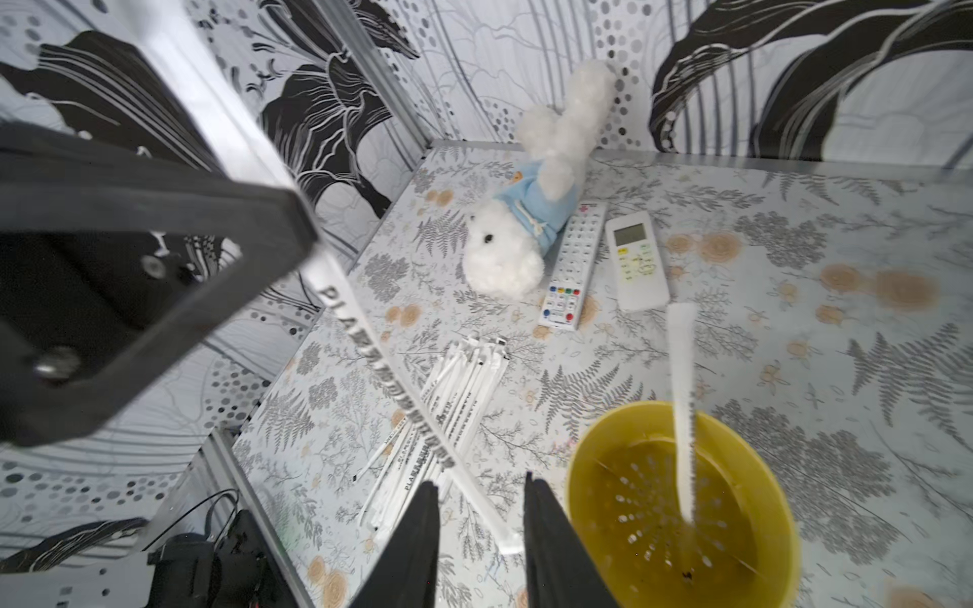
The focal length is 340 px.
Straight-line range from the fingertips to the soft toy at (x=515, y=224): 366 millimeters.
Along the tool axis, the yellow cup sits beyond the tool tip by 127 millimeters.
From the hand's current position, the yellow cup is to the right.
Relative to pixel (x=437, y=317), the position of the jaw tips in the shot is lower.
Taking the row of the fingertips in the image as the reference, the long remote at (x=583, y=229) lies above it.
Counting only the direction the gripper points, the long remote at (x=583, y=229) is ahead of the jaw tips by 396 millimeters.
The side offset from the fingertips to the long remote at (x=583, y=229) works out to 133 millimeters right.
